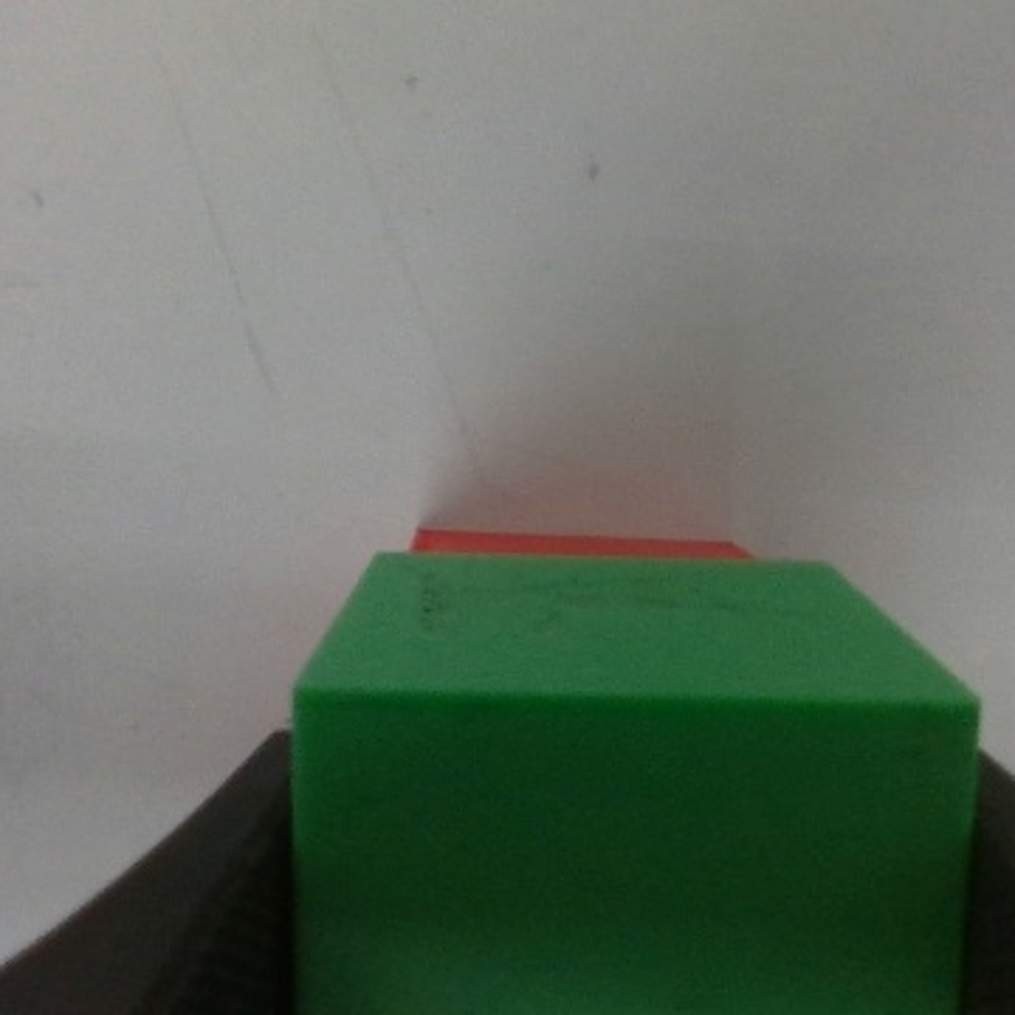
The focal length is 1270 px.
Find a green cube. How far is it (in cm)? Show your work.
Pixel: (627, 776)
Endpoints: (291, 783), (976, 783)
Span in pixels = 976 − 291 = 685 px
True span ≈ 5.3 cm
Distance from the camera = focal length × true span ÷ span in pixels = 1270 × 5.3 ÷ 685 = 9.8 cm
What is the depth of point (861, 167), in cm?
19.2
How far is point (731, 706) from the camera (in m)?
0.096
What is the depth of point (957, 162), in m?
0.193
